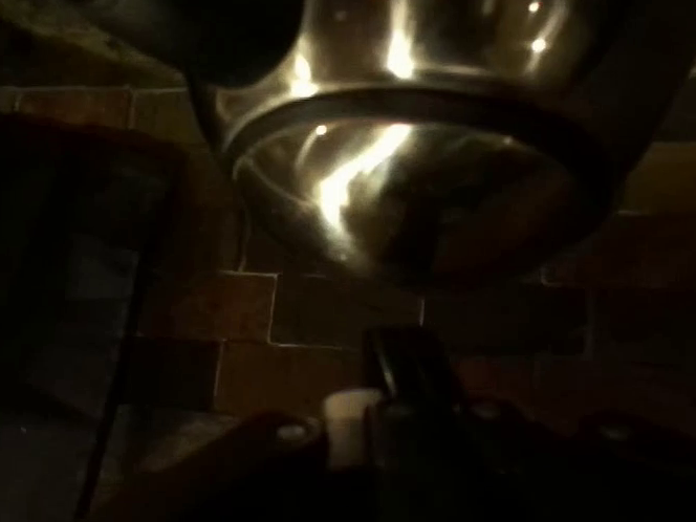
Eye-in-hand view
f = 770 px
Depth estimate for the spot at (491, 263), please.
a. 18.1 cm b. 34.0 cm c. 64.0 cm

a

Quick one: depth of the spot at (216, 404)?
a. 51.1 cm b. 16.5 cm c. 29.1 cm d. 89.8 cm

a

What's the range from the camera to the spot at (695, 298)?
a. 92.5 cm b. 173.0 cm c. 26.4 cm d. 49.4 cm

d

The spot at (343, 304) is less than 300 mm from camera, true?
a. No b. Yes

a

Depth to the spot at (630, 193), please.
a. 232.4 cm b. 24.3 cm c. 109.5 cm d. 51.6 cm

d

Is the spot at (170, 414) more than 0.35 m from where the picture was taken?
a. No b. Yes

b

